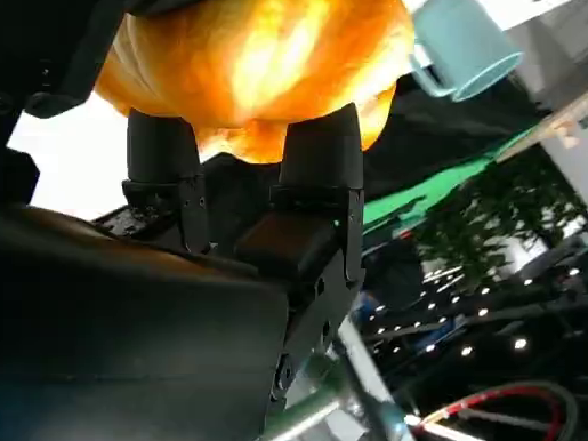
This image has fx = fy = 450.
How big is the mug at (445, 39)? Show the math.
Physical size ≈ 11.1 cm
Edges: (419, 9), (487, 87)
Size in pixels = √((487 - 419)² + (87 - 9)²) = 103 px
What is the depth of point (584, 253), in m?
3.659
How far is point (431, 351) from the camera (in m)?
4.342
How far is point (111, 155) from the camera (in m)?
0.381
